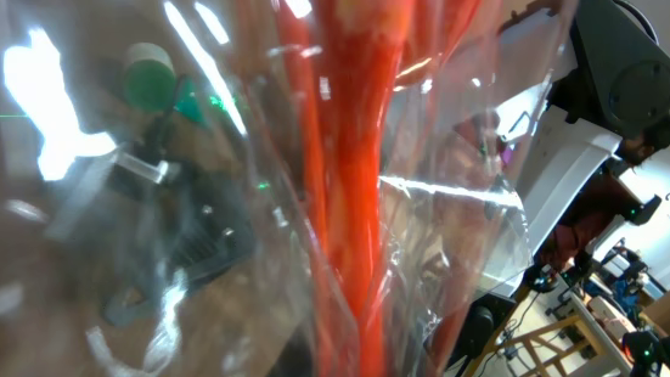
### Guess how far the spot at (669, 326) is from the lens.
2.56 meters

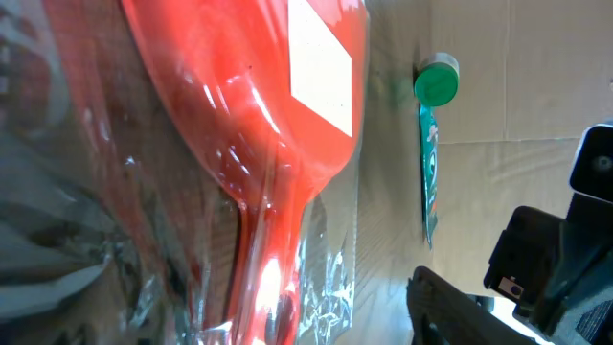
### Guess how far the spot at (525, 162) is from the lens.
0.74 meters

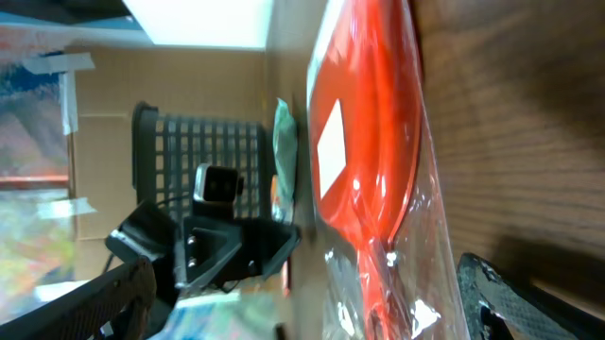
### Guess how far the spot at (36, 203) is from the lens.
0.99 meters

